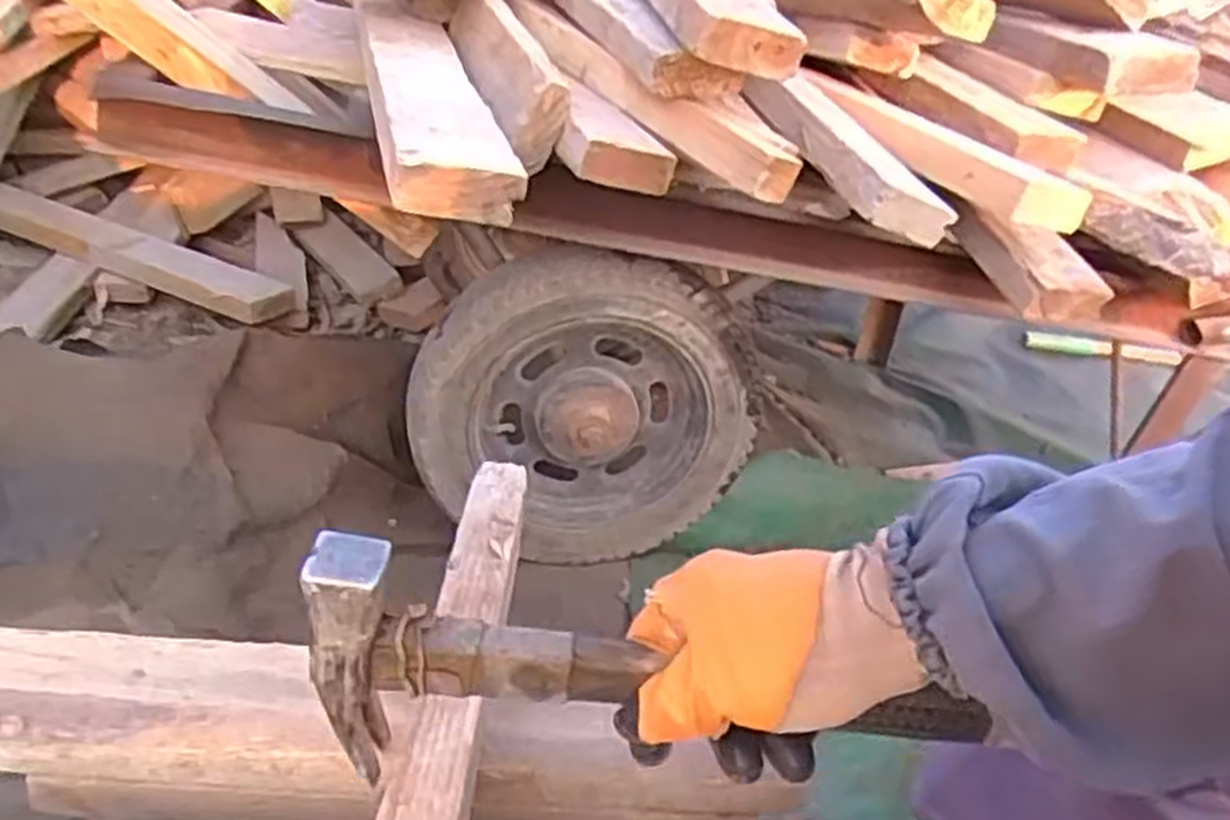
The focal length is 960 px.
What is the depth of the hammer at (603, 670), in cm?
42.2
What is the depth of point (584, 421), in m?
1.031
